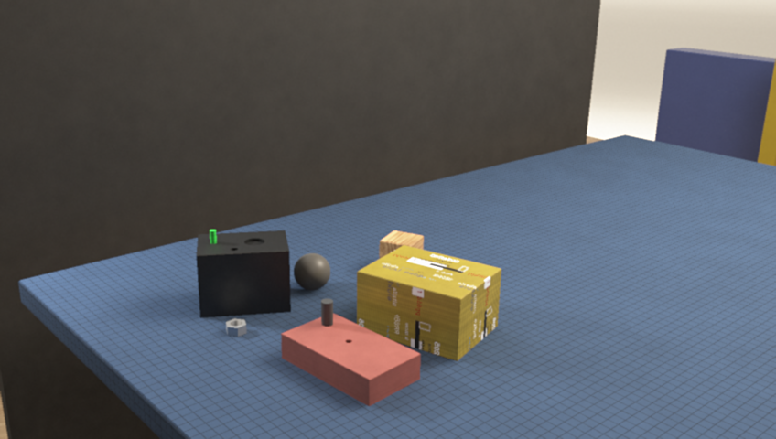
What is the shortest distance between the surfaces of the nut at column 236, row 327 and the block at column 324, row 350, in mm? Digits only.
65
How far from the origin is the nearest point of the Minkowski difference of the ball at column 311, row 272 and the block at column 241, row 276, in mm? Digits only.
8
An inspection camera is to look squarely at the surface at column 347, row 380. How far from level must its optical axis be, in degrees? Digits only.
0
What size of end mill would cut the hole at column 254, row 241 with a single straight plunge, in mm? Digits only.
22
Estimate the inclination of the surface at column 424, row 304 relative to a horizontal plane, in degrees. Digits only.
90
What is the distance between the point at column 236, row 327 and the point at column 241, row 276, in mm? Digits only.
61
